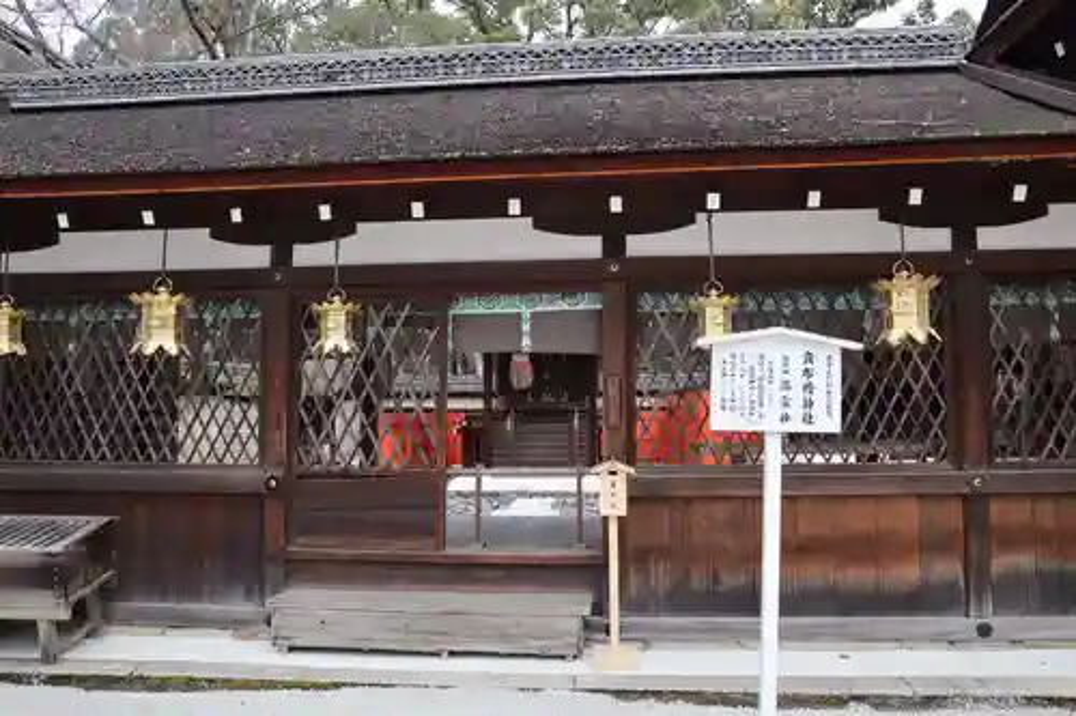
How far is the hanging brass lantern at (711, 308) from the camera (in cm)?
487.5
